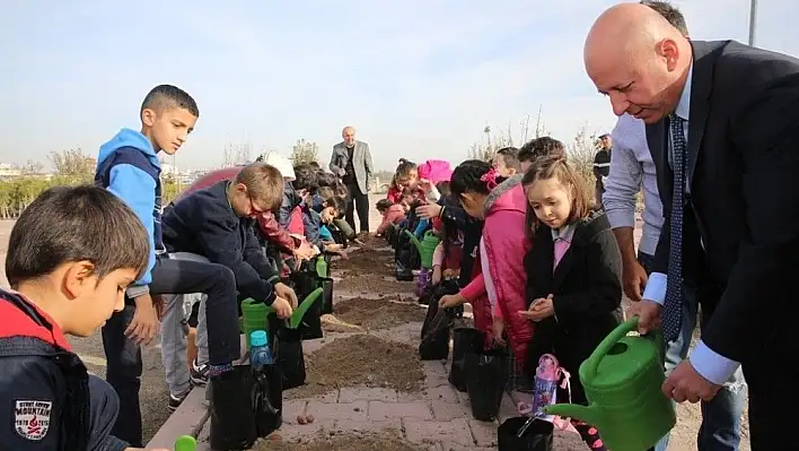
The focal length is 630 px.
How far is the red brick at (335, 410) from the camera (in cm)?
329.9
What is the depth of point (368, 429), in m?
3.08
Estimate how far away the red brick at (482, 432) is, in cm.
301.6
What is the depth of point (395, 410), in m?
3.30
